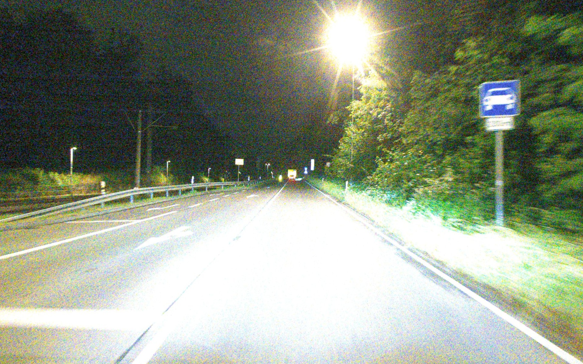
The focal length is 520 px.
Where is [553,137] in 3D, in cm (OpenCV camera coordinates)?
(481, -78, 955)

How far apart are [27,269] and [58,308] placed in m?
2.59

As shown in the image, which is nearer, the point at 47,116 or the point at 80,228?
the point at 80,228

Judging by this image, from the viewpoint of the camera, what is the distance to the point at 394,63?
25.2 meters

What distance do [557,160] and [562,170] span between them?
27 cm

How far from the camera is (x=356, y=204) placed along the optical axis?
2357 cm

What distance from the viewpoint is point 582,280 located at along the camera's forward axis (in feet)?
18.4

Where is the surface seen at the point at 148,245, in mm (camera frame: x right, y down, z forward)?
(-2965, 1259, 10950)

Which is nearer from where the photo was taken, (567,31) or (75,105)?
(567,31)

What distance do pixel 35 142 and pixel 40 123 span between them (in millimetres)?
2816

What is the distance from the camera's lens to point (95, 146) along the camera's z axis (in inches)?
2571

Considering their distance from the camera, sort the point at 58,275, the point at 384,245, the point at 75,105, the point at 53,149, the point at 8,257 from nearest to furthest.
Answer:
the point at 58,275 → the point at 8,257 → the point at 384,245 → the point at 53,149 → the point at 75,105

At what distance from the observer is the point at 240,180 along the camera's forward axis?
56.7 metres

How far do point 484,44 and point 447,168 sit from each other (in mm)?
3441

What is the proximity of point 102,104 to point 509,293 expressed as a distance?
7766 centimetres

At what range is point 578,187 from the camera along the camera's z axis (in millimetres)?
9076

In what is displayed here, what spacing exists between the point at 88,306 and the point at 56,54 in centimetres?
6035

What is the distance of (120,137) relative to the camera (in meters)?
73.3

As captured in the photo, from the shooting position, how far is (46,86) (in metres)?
58.9

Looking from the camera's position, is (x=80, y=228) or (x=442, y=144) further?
(x=442, y=144)

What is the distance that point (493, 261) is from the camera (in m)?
7.60

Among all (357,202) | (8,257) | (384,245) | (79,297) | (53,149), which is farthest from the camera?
(53,149)

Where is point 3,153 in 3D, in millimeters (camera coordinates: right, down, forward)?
(-31349, -3000, 57611)
